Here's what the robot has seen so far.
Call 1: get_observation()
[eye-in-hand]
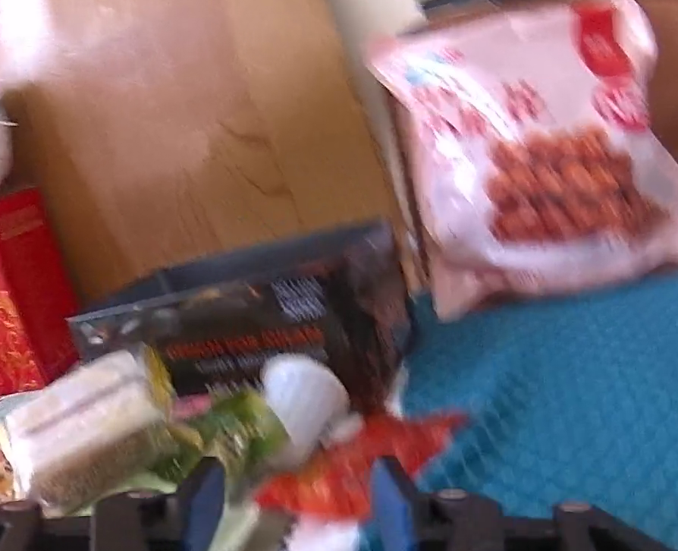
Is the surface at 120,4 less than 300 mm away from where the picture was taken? No.
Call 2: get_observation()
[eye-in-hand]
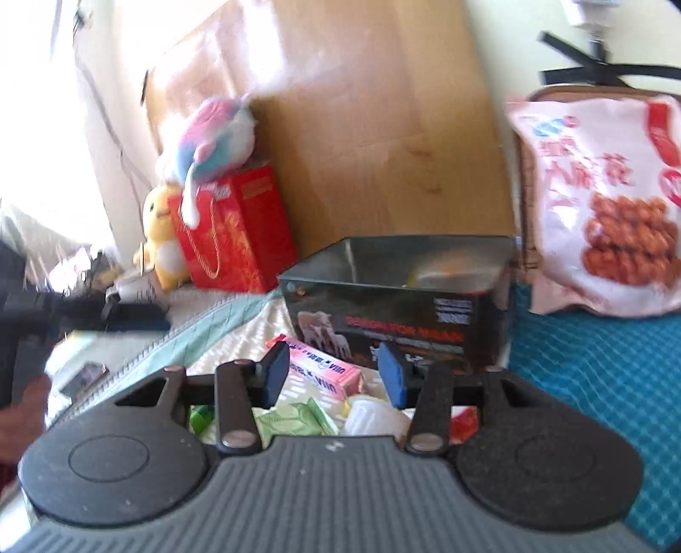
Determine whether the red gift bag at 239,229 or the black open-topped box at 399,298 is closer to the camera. The black open-topped box.
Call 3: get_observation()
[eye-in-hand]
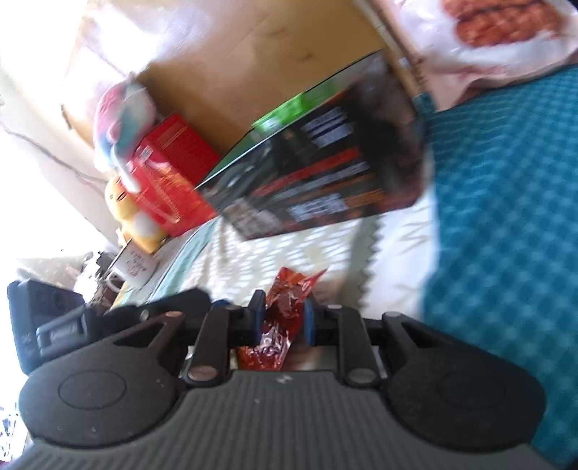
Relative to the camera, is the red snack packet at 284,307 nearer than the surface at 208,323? No.
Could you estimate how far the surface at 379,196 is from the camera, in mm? Approx. 151 mm.
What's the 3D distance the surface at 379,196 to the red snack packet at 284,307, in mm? Approx. 84 mm.
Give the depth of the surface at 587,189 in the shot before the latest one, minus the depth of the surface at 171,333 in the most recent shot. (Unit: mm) 141 mm.
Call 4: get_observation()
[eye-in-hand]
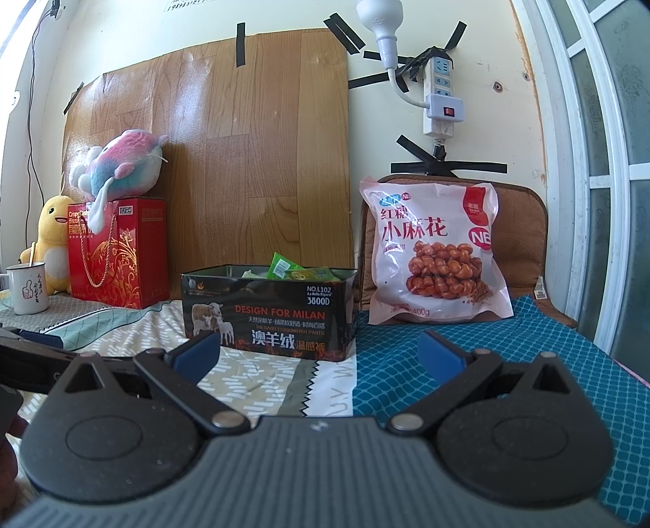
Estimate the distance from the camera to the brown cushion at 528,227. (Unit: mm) Approx. 463 mm.
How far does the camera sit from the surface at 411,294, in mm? Approx. 382 mm.
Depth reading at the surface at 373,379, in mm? Approx. 229 mm.
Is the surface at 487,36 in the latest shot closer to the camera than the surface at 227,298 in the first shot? No.
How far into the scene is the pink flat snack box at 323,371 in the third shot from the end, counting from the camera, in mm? Approx. 250 mm.
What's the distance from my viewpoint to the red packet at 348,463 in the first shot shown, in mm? Approx. 236 mm.
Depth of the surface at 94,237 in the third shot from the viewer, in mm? Approx. 767 mm.
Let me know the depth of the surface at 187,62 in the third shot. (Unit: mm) Approx. 351 mm.
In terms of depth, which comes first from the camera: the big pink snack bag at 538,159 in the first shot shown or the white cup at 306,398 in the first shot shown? The white cup.
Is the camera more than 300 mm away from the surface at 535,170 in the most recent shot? Yes.
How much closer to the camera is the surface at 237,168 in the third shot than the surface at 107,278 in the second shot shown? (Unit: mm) 536 mm.
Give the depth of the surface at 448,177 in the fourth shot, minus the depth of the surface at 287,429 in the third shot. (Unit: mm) 437 mm.
